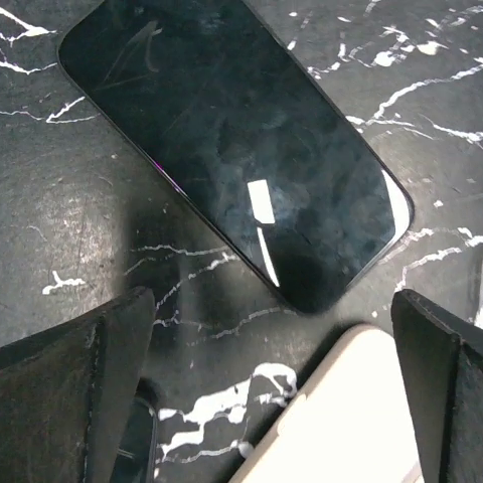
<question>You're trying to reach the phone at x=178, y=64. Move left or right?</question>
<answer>Left, I think.</answer>
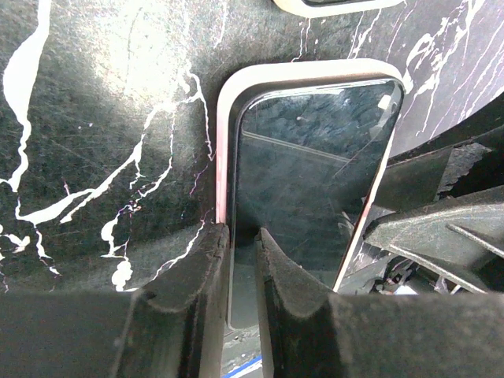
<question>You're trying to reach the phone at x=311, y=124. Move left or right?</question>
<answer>Right, I think.</answer>
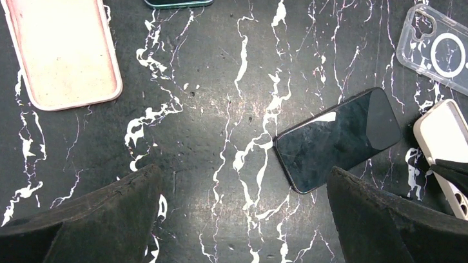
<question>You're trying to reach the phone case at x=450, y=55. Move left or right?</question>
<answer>Right, I think.</answer>
